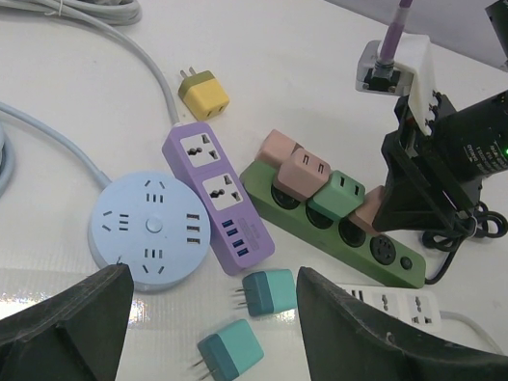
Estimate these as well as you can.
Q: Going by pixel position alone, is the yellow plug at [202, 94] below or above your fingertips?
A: Above.
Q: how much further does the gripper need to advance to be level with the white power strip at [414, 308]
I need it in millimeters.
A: 118 millimeters.
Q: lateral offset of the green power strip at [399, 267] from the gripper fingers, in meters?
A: Right: 0.205 meters.
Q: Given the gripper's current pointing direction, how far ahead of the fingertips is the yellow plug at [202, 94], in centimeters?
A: 29.7 centimeters.
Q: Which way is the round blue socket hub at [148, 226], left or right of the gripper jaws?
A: Left.
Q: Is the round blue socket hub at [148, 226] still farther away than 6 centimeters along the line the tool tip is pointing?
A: Yes.
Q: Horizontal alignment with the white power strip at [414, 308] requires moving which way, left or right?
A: Right.
